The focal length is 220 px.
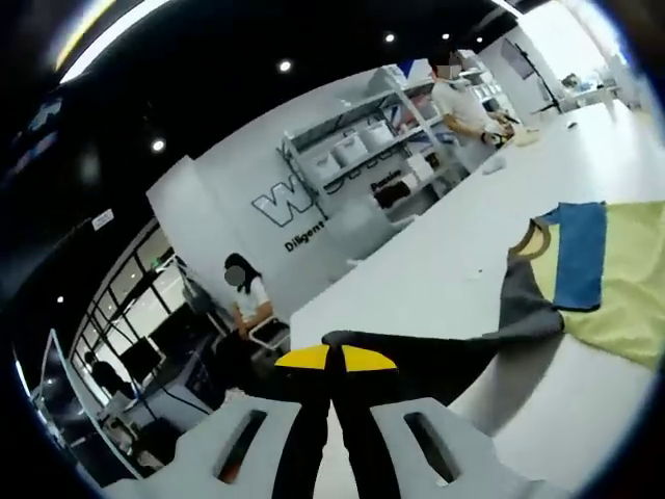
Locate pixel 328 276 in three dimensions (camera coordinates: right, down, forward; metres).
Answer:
(-0.101, 0.312, 2.593)

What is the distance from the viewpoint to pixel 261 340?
1.544 metres

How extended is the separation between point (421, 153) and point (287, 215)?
6.071ft

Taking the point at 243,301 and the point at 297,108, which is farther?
the point at 297,108

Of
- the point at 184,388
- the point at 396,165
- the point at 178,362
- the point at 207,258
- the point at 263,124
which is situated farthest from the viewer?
the point at 396,165

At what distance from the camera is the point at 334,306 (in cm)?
73.2

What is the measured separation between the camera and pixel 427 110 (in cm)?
239.2

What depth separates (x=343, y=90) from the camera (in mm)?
2551

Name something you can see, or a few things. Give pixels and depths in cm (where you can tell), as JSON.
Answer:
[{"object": "white table", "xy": [435, 282], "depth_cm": 48.0}, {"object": "garment", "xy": [613, 286]}]

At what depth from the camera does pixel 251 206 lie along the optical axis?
237.1cm

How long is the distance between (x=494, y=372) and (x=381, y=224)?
5.384 feet

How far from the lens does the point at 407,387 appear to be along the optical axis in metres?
0.065

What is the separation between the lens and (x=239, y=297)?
5.552 feet

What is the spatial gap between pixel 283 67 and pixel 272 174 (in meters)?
1.286

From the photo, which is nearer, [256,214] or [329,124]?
[329,124]

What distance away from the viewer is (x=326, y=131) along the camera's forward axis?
7.491 feet

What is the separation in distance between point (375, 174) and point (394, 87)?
116.2 cm

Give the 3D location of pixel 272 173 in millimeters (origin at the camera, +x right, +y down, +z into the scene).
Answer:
(-762, -900, 2416)
